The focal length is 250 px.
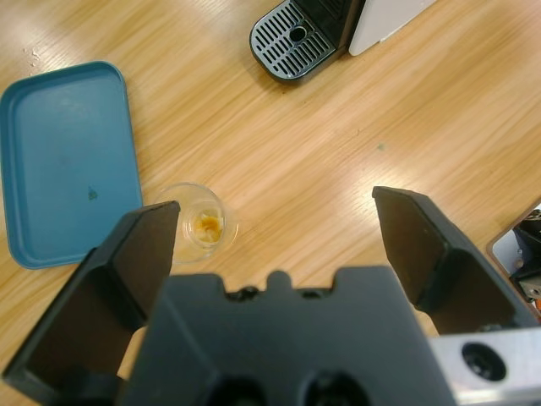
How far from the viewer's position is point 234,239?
30.2cm

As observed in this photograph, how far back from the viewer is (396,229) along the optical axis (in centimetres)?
10.2

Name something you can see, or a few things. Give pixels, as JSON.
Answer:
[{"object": "clear cup", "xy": [197, 223]}]

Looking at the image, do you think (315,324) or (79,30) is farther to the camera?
(79,30)

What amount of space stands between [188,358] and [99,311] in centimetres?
4.7

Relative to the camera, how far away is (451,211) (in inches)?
11.67

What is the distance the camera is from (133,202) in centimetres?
30.5

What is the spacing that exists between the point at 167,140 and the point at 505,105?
1.367ft

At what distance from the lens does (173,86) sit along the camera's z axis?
311mm

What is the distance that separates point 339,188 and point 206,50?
23.8 centimetres

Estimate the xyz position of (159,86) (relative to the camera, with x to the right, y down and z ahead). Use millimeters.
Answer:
(-145, -165, 311)

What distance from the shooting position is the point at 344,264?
11.80 inches

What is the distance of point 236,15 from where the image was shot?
31.3 centimetres

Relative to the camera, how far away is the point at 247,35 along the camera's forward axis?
31.1cm

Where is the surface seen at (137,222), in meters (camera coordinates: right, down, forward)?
(-0.050, 0.001, 0.090)

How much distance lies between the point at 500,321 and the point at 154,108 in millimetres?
362

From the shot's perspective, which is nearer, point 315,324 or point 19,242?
point 315,324
